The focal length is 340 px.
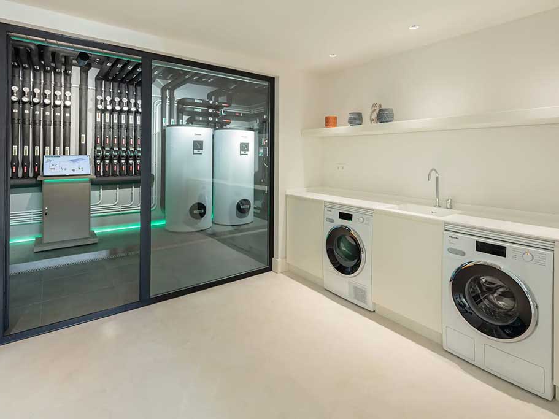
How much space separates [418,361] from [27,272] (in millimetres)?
4432

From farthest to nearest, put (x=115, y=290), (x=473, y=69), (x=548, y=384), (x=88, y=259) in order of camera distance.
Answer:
(x=88, y=259) > (x=115, y=290) > (x=473, y=69) > (x=548, y=384)

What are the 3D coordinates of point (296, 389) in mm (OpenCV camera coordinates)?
(106, 1093, 2047)

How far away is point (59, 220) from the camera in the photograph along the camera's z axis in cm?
506

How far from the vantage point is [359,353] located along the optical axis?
244 cm

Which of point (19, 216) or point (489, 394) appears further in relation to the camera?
point (19, 216)

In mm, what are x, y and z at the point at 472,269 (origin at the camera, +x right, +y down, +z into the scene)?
(1293, 402, 2231)

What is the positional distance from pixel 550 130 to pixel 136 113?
5749 mm

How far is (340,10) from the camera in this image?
2.46m

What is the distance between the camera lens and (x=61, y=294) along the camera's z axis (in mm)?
3470

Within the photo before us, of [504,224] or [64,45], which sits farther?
[64,45]

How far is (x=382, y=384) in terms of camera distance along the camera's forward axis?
2093mm

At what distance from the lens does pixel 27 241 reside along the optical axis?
535 centimetres

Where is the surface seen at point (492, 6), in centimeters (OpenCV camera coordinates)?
(150, -143, 234)

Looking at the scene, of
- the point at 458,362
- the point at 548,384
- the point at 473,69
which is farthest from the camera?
the point at 473,69

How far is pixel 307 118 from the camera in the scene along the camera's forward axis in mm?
4202

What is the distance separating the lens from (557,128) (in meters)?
2.38

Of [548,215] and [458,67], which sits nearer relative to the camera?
[548,215]

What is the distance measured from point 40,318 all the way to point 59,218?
2.59 meters

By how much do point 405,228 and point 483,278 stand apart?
670 millimetres

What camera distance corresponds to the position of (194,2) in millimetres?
2379

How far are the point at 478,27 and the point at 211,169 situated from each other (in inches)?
106

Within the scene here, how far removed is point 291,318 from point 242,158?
1839 millimetres
